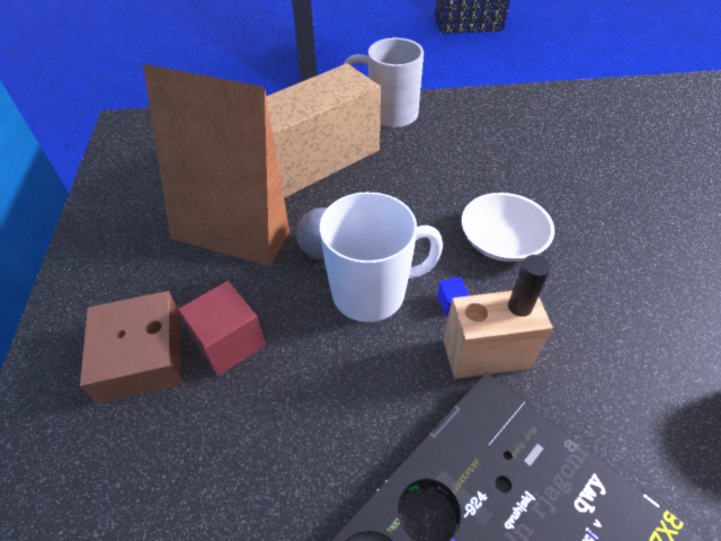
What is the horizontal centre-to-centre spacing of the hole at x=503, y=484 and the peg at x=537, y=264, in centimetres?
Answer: 12.6
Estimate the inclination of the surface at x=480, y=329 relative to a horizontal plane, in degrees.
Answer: 0
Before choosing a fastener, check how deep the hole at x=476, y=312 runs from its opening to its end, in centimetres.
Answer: 1.3
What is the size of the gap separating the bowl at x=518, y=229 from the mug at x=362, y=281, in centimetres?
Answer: 5.0
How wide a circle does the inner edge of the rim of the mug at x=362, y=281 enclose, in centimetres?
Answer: 7.8
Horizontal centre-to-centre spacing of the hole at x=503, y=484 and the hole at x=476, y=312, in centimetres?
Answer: 11.9
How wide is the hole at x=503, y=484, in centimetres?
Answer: 1.2
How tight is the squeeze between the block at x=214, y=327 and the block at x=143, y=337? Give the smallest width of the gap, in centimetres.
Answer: 1.1
